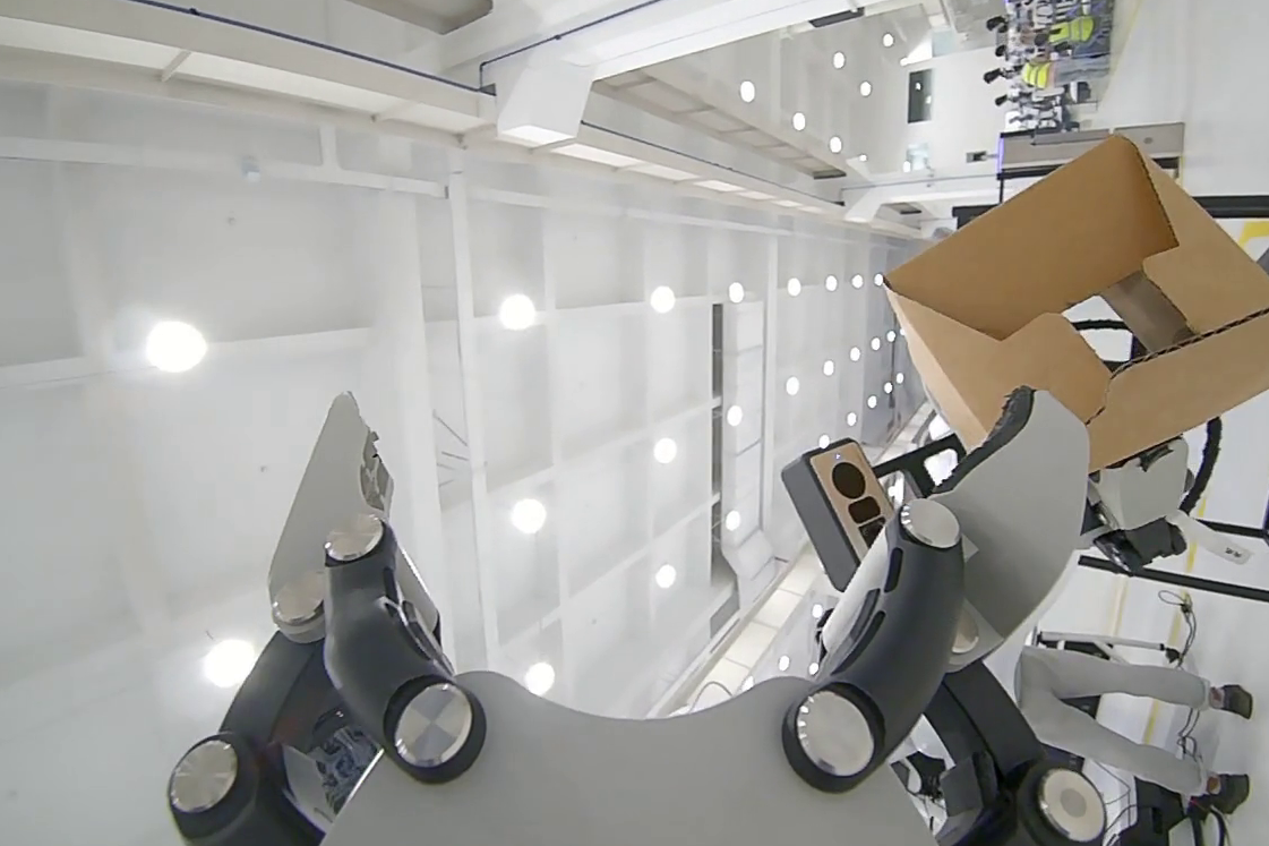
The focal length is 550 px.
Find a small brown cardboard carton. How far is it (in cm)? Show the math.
Pixel: (982, 304)
Edge pixels: (1030, 188), (1179, 433)
Apparent size = √((1179 − 1030)² + (433 − 188)²) = 287 px
Physical size ≈ 8.2 cm
Depth = focal length × physical size / apparent size = 550 × 8.2 / 287 = 15.7 cm
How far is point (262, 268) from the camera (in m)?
2.90
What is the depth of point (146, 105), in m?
2.48
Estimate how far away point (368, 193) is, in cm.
322.8
